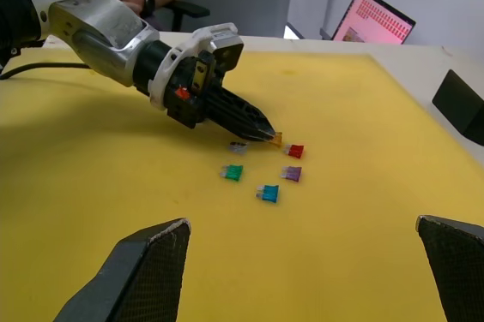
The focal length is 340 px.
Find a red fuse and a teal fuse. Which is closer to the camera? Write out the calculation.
Red fuse: pixel (296, 151), depth ≈ 35.6 cm
Teal fuse: pixel (268, 192), depth ≈ 30.3 cm
Comparison: 30.3 < 35.6
Closer to the camera: teal fuse
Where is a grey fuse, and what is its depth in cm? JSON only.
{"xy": [238, 148], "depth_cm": 34.6}
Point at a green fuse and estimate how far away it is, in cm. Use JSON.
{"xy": [230, 172], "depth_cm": 31.2}
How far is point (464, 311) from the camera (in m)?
0.08
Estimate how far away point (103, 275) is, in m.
0.07
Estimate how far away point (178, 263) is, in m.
0.09
